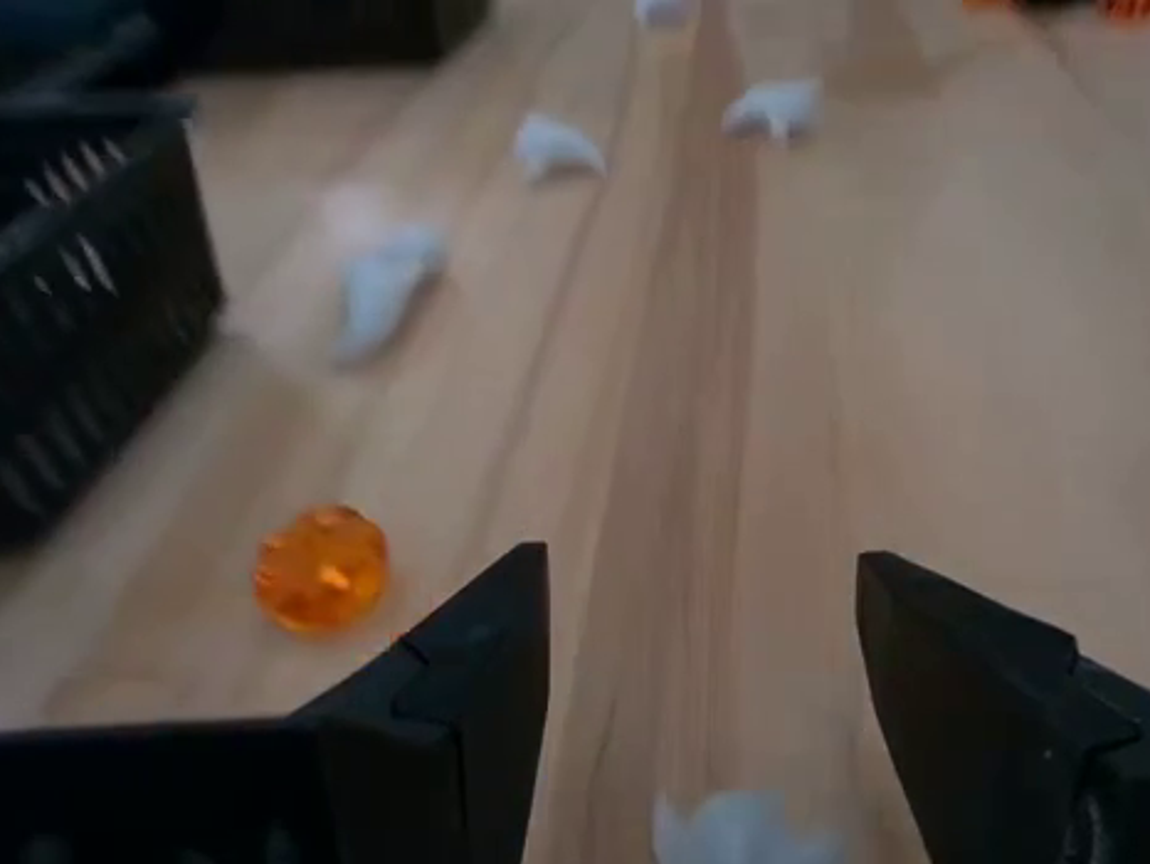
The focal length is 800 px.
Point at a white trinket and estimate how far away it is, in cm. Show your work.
Location: (736, 840)
Edges: (652, 839), (845, 839)
Size in the image = 845 − 652 = 193 px
Actual size ≈ 2.7 cm
Depth = focal length × actual size ÷ size in the image = 800 × 2.7 ÷ 193 = 11.2 cm
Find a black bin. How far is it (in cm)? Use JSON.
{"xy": [25, 322], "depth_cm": 14.6}
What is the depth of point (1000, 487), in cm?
15.3
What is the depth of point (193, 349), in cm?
20.0
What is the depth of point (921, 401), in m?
0.171
